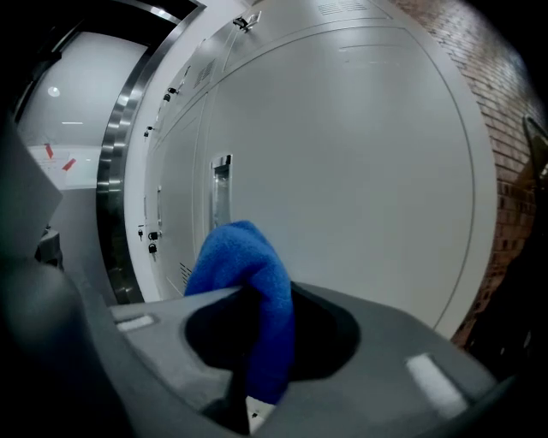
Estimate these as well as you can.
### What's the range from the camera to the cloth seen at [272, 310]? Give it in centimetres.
7.8 centimetres

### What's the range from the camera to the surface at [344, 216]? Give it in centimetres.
8.0 centimetres

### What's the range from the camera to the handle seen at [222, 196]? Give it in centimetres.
13.9 centimetres

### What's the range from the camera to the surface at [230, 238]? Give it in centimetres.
9.4 centimetres

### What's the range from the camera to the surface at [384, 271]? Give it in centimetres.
6.7 centimetres

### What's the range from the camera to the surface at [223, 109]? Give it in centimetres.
13.5 centimetres

